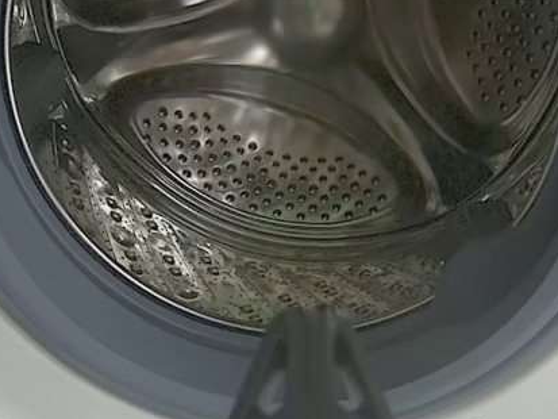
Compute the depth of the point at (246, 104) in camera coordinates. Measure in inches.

About 27.3 inches

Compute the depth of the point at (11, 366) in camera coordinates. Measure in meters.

About 0.381 meters

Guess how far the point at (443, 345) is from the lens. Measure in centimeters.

About 36.7 centimeters

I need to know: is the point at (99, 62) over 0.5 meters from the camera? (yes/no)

Yes

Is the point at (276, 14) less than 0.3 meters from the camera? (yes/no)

No

